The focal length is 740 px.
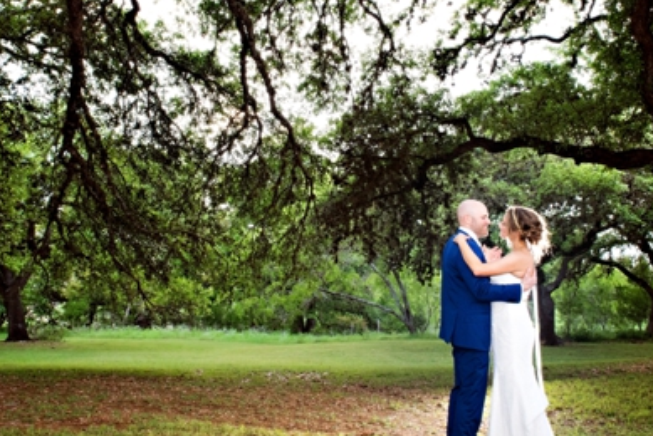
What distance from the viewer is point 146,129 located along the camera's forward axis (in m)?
12.7

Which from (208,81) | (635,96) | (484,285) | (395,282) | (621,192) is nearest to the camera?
(484,285)

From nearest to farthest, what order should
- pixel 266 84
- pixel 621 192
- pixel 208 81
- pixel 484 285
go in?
1. pixel 484 285
2. pixel 266 84
3. pixel 208 81
4. pixel 621 192

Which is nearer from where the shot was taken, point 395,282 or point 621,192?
point 621,192

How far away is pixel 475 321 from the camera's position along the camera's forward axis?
21.1ft

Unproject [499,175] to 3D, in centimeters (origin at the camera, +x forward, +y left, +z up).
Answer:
(2605, -606, 151)

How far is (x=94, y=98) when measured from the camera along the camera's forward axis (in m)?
12.9

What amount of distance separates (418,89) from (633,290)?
2442 cm

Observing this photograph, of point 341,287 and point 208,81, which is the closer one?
point 208,81

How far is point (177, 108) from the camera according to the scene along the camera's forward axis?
13201 millimetres

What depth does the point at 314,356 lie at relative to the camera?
23.1m

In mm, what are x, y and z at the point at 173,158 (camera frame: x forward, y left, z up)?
(12587, 2587, 1014)

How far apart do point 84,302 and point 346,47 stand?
3171cm

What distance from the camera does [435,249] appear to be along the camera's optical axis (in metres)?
18.7

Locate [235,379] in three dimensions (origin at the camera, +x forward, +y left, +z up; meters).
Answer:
(14.91, 1.78, -3.18)

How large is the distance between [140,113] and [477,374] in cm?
821

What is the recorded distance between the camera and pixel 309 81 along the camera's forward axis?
13179mm

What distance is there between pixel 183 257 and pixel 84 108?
3.62 meters

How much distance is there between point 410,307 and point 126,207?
97.9ft

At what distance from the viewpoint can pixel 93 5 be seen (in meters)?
11.9

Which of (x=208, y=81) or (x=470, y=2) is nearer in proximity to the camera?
(x=208, y=81)

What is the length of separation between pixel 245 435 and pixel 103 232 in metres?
7.03

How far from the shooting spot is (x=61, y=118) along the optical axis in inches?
533
